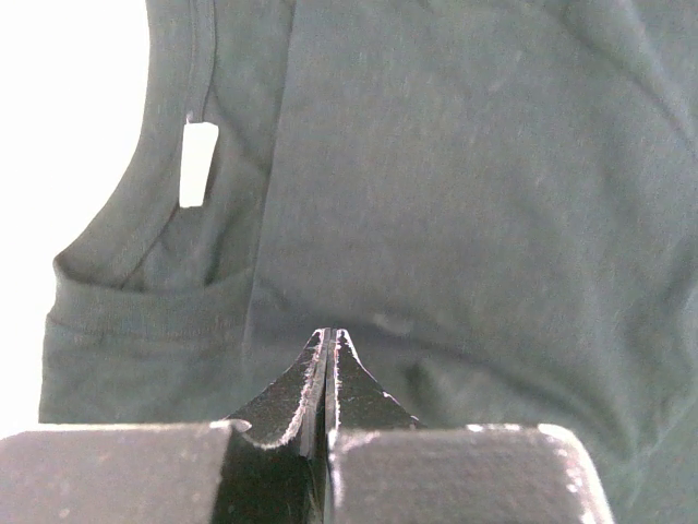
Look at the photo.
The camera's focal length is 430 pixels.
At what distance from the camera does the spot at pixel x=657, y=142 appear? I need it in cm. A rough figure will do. 17 cm
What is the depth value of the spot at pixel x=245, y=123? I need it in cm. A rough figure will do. 18 cm
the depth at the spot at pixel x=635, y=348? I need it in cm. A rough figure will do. 18 cm
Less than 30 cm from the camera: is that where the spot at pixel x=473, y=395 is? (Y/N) Y
